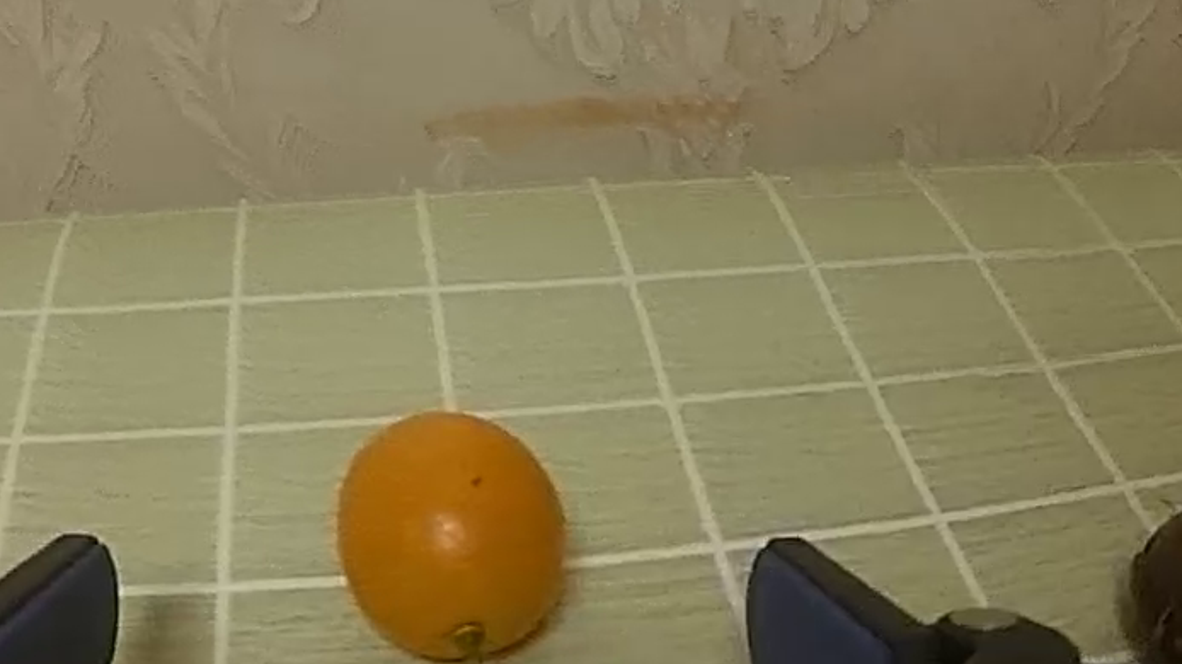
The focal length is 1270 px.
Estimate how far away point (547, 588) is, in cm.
16.7
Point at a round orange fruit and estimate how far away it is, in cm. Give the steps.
Location: (447, 511)
Edges: (450, 412), (450, 659)
Apparent span = 659 - 412 = 247 px
Real span ~ 3.3 cm
Distance from the camera = focal length * real span / apparent span = 1270 * 3.3 / 247 = 17.0 cm
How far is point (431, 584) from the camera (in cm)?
16.0
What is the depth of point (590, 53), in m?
0.288
